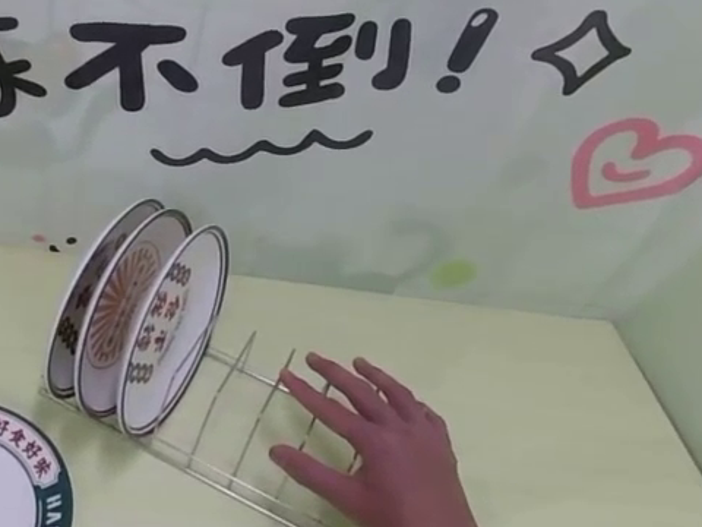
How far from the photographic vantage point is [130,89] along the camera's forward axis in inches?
22.24

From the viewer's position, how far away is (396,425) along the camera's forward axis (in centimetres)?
56.1

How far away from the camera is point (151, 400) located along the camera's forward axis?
0.59 meters

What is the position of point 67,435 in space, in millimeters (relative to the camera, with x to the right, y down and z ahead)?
(-241, 167, 593)

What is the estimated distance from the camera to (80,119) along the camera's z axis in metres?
0.58

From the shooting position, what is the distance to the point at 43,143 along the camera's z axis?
0.60 metres

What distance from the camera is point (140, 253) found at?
0.59 meters

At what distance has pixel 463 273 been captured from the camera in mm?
816

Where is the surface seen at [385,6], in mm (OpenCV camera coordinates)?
(30, -225, 559)

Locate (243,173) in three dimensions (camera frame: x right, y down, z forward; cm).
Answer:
(-10.1, -9.4, 67.4)

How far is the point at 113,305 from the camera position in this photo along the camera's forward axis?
22.06 inches

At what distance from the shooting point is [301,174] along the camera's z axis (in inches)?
26.96
